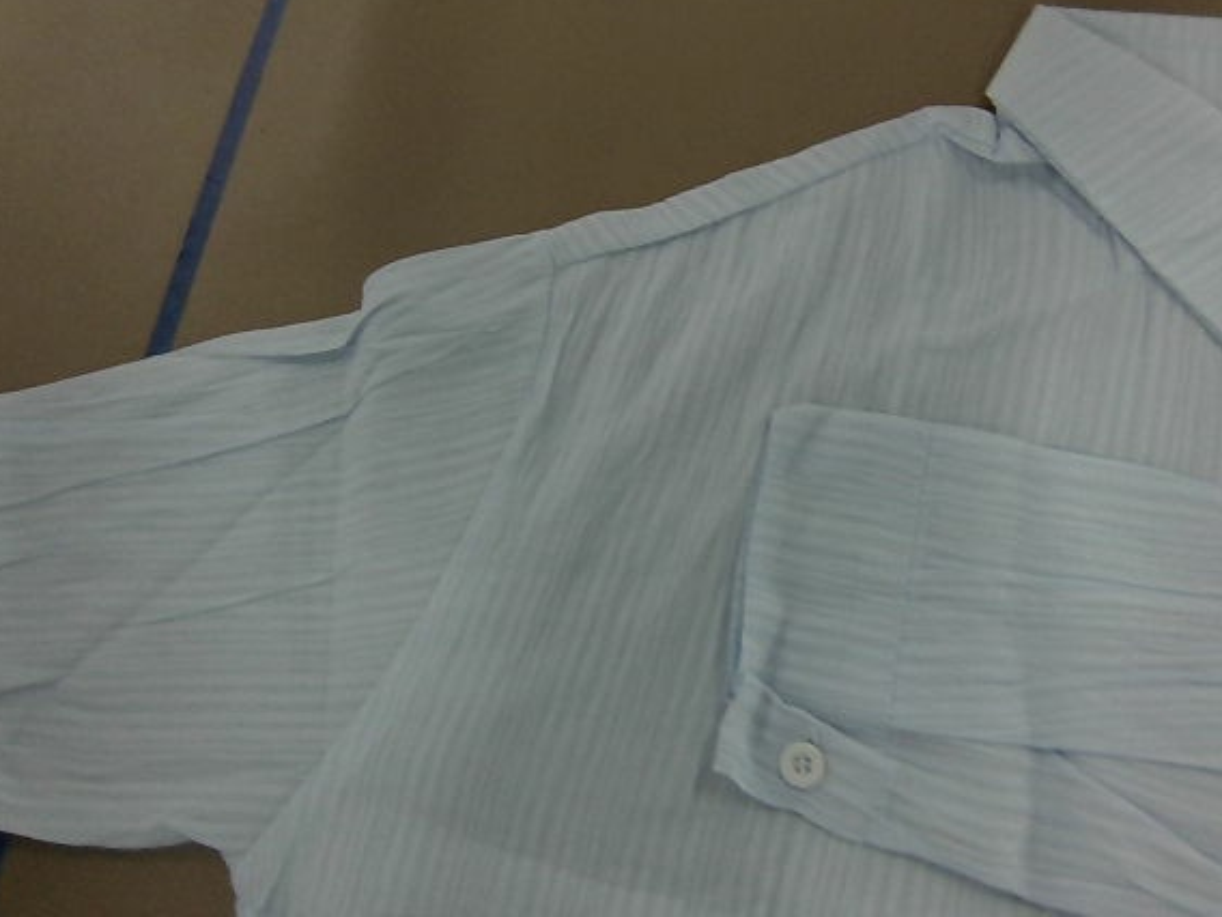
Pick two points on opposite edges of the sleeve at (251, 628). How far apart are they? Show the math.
Actual size: about 16.7 cm
Edges: (251, 332), (251, 836)
Size in pixels = 836 - 332 = 504 px
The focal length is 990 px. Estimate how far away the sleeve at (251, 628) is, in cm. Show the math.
Distance from the camera = focal length * actual size / size in pixels = 990 * 16.7 / 504 = 32.8 cm
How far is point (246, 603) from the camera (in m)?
0.33
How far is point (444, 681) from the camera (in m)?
0.31
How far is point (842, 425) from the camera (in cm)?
30.6
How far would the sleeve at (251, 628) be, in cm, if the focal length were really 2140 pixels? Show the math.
Distance from the camera = focal length * actual size / size in pixels = 2140 * 16.7 / 504 = 70.9 cm
